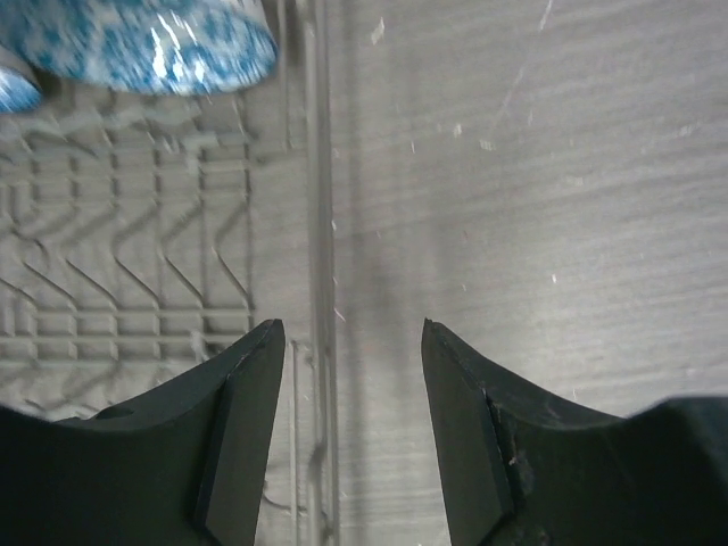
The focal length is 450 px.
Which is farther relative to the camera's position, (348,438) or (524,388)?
(348,438)

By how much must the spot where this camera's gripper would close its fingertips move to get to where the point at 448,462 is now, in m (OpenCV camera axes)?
(0.024, 0.027, -0.040)

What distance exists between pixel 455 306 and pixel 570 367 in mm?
69

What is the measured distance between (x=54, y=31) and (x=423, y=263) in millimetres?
215

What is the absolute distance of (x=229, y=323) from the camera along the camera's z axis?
0.267m

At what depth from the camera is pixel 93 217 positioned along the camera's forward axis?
0.279m

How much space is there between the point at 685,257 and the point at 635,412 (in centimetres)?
8.5

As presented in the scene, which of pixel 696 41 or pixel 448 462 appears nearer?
pixel 448 462

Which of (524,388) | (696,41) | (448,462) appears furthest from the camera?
(696,41)

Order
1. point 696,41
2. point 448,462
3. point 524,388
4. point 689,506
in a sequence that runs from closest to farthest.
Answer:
point 689,506, point 524,388, point 448,462, point 696,41

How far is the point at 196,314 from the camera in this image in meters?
0.270

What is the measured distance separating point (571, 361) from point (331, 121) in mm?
187

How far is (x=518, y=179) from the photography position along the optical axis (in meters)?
0.240

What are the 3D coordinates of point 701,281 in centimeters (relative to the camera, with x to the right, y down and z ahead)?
(17.7, 0.2, 22.7)

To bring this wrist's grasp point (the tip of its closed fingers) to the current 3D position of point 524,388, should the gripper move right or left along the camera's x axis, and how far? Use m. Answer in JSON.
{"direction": "right", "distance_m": 0.035}

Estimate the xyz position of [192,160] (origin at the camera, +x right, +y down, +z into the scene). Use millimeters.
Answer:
(-99, -70, 267)

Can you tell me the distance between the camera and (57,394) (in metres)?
0.286

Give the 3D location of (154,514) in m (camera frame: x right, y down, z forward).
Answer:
(-0.029, 0.033, 0.062)

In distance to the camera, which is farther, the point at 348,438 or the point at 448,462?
the point at 348,438

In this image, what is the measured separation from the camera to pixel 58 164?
0.920 ft

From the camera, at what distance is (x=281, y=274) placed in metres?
0.262

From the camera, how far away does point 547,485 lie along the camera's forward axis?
0.185 ft

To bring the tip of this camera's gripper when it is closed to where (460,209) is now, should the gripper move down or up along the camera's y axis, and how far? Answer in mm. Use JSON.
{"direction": "up", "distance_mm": 55}

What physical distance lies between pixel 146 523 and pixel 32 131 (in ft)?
1.026

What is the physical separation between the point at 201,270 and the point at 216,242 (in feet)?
0.062

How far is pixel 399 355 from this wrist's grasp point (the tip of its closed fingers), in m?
0.109

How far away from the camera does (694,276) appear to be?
0.228 metres
